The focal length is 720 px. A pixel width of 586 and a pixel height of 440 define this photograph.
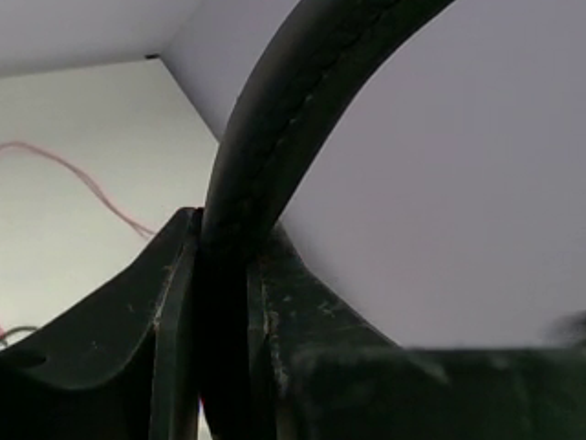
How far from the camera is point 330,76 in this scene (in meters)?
0.103

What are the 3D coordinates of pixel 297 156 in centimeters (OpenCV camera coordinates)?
(0.1, -1.0, 10.8)

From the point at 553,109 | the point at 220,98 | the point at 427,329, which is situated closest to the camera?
the point at 553,109

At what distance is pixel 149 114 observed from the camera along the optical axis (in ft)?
3.276

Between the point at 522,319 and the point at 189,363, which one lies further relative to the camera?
the point at 522,319

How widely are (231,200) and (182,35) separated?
3.322ft

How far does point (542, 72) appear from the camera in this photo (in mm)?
822

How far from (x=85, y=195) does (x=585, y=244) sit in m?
0.588

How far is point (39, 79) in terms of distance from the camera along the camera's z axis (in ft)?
2.940

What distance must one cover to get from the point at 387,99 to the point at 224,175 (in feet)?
2.762

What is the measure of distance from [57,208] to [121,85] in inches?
10.17

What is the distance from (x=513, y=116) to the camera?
2.799 ft

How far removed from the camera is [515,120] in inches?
33.57

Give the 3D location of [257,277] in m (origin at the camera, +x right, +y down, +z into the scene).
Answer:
(-0.005, 0.008, 0.104)

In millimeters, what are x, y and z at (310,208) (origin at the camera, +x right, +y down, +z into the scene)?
(24, -19, 1034)

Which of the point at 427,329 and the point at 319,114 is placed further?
the point at 427,329

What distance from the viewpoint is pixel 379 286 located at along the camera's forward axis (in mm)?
1011

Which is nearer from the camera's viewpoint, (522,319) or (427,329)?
(522,319)

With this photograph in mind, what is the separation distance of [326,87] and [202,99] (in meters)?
1.005

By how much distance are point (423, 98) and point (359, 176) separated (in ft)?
0.469

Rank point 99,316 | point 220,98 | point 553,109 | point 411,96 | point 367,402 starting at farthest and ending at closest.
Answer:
1. point 220,98
2. point 411,96
3. point 553,109
4. point 99,316
5. point 367,402

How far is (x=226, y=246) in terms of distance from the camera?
0.370 feet

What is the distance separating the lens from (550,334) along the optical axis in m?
0.898
